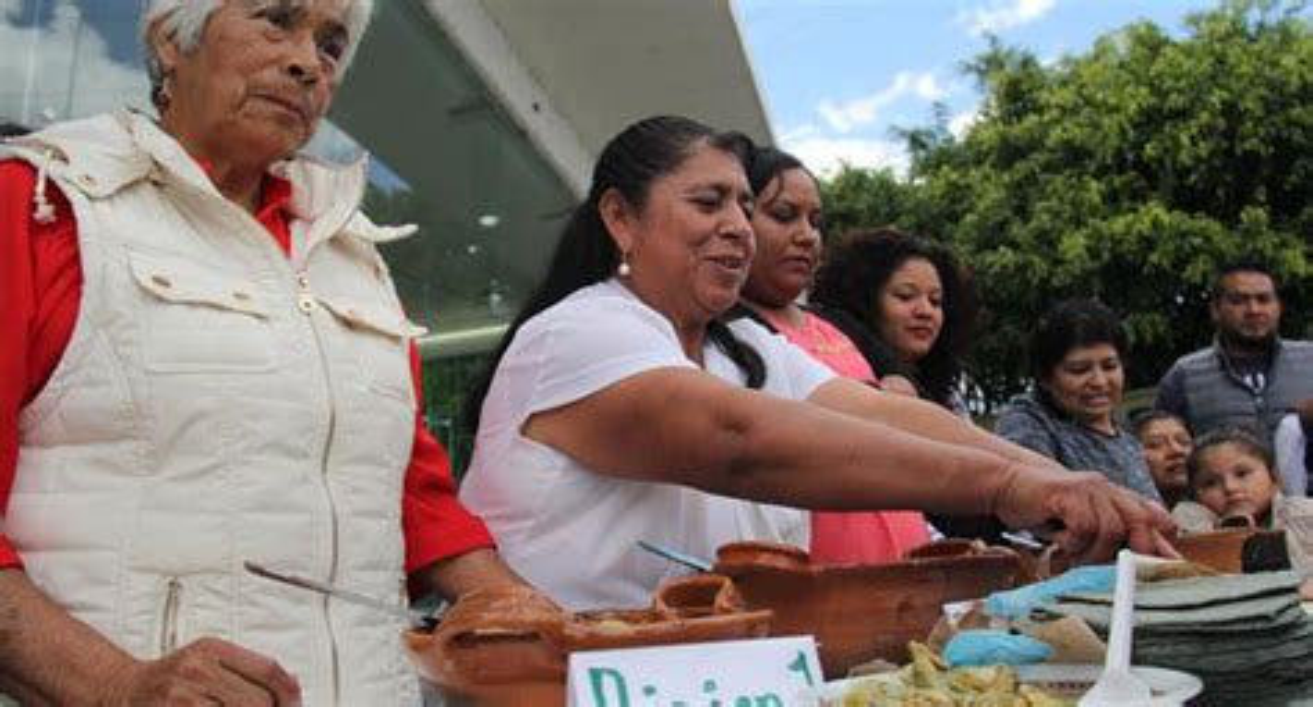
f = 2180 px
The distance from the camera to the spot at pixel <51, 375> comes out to seven feet.
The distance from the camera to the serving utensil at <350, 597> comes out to six feet.
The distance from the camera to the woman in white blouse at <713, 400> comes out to seven feet.
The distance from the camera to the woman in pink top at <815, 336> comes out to eleven feet.
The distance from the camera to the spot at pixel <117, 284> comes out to seven feet.
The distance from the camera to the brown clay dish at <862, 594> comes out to seven feet.
